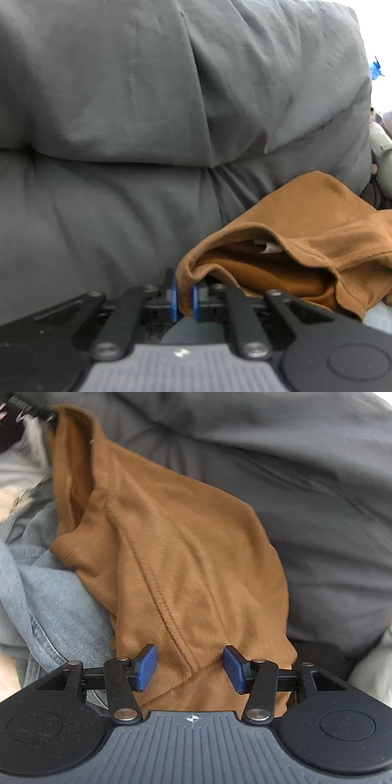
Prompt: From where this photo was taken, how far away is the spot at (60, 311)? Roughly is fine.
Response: 73 millimetres

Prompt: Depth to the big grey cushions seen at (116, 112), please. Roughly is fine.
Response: 178 millimetres

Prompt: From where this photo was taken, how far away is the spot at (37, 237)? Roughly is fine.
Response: 167 millimetres

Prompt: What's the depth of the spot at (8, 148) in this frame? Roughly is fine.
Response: 160 millimetres

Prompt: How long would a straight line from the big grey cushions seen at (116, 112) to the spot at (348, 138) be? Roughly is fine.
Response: 396 millimetres

